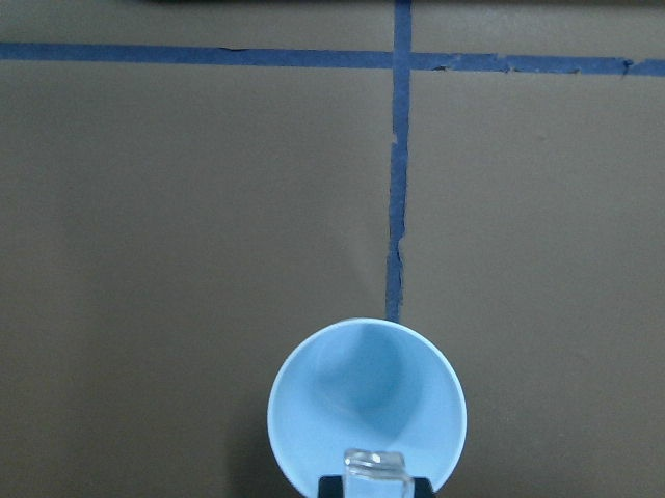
Along the viewing direction, how far away is the point at 431,478 (cm)? Return JSON. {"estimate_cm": 18.9}
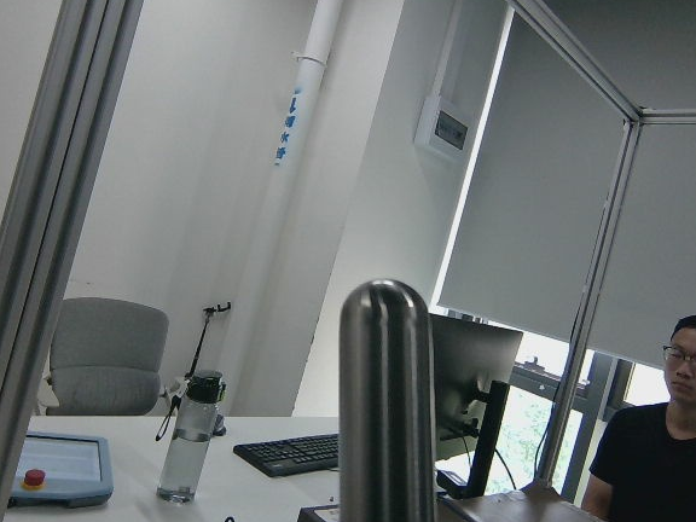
Along the viewing direction, how far away is the point at 178,424 (cm)? Return JSON. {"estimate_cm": 102.7}
